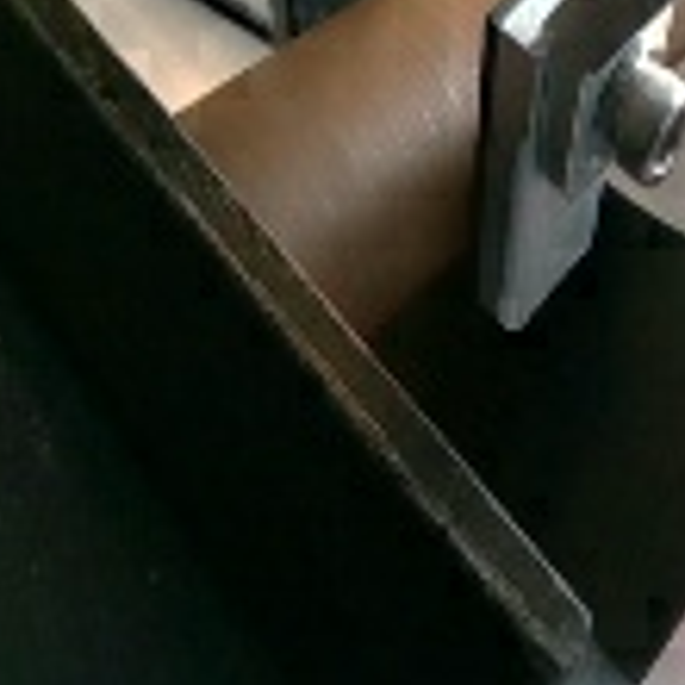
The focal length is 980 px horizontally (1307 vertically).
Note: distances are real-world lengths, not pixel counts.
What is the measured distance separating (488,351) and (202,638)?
0.280 feet

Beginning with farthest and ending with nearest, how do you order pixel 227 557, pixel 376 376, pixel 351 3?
pixel 351 3, pixel 227 557, pixel 376 376

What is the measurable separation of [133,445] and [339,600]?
41 millimetres

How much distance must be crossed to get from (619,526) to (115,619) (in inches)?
3.80

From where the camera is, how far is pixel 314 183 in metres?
0.120

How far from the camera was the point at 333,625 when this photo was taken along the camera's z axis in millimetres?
102

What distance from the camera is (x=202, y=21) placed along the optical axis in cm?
39.5

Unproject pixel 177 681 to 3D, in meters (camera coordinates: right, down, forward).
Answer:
(-0.018, 0.028, 0.108)

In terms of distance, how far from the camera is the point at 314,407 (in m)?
0.089

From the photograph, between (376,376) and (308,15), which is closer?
(376,376)

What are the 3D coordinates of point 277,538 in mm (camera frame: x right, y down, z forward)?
(-7, 16, 105)

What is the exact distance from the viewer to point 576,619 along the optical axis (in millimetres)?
77

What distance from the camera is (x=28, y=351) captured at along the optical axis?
0.136 meters

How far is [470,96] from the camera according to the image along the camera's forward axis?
0.132 meters

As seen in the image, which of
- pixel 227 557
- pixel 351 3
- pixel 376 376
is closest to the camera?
pixel 376 376

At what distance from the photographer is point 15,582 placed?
0.336 feet

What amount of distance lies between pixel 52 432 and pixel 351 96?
0.164 feet

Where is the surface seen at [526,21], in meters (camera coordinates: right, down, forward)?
(0.021, -0.027, 0.109)

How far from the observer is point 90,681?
0.326 feet

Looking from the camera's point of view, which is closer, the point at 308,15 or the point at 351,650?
the point at 351,650

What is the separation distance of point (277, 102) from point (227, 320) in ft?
0.113

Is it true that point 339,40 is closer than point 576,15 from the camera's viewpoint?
No
